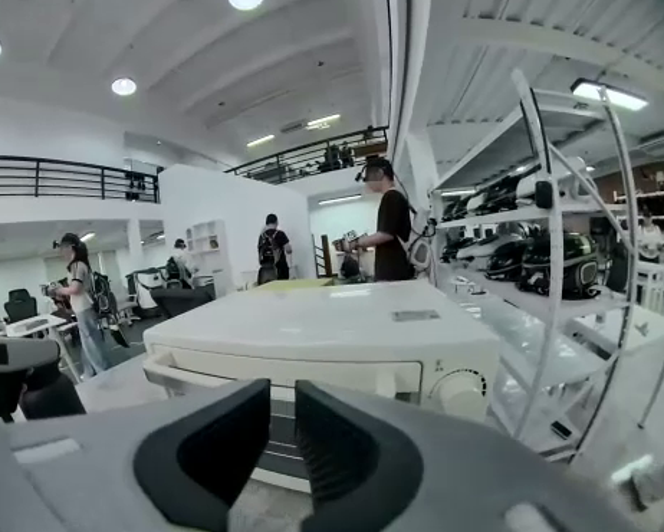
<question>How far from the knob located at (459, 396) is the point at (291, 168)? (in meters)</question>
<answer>5.922 m.</answer>
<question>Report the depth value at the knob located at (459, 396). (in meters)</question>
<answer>0.164 m.</answer>
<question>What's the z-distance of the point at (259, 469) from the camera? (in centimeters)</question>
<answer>23.6 cm.</answer>
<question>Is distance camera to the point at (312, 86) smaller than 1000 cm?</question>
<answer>Yes.</answer>
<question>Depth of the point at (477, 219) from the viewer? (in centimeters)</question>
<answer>134.5 cm.</answer>
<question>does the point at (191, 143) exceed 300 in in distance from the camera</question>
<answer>No.</answer>
